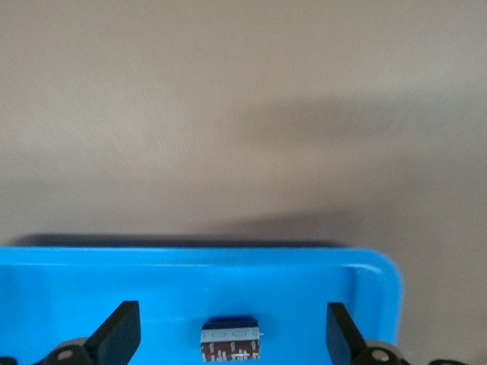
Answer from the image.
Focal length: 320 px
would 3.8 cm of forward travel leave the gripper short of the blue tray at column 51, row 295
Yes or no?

Yes

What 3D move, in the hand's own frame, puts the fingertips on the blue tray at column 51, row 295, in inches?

left 6.2, then down 1.0, then forward 3.7

